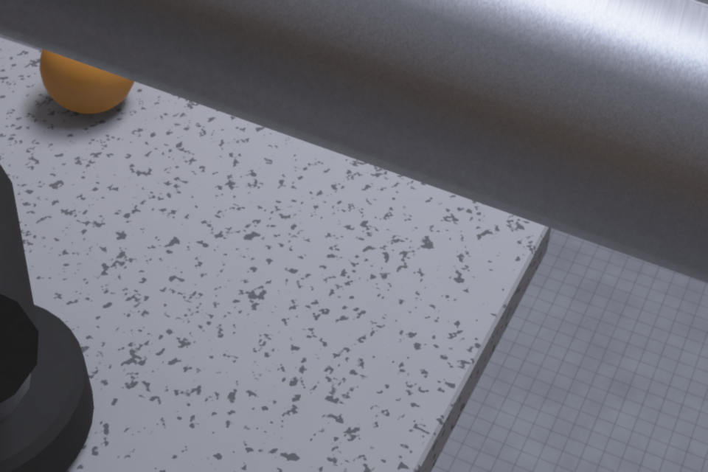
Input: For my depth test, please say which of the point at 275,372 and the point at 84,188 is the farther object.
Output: The point at 84,188.
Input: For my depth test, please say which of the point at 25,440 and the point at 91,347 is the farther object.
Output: The point at 91,347.
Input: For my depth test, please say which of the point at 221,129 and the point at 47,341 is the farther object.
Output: The point at 221,129.
